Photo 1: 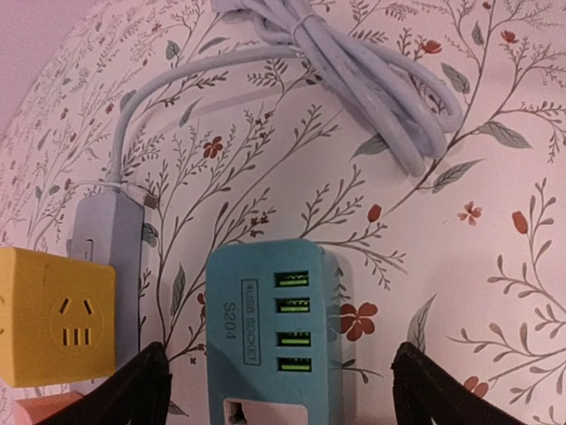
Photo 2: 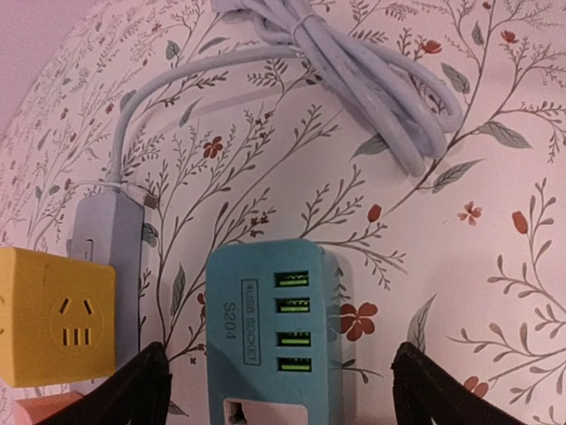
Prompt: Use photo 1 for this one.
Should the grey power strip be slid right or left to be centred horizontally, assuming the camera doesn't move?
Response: Right.

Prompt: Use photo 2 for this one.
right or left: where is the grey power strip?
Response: Left.

